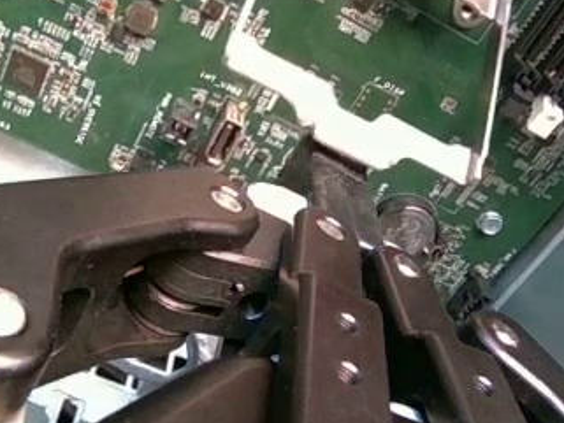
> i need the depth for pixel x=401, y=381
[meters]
0.104 m
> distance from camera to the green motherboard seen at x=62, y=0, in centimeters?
18.7 cm
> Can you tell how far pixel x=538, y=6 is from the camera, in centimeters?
18.7 cm
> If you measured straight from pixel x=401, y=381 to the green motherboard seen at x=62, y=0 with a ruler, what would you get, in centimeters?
14.0 cm
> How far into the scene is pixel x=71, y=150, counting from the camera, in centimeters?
21.1 cm
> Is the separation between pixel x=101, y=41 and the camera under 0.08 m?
no
